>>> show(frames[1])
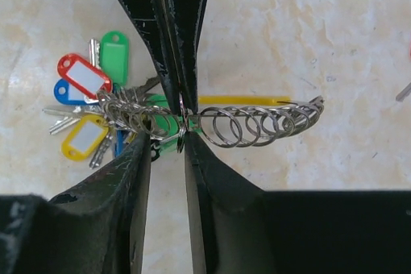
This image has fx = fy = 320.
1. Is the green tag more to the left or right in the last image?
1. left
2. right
1. left
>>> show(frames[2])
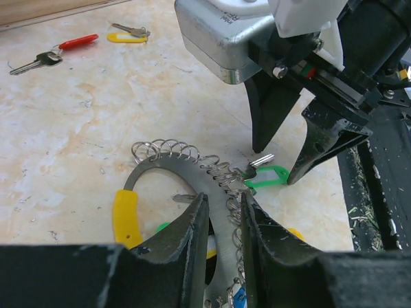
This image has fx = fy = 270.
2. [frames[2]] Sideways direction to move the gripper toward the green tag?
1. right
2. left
1. right
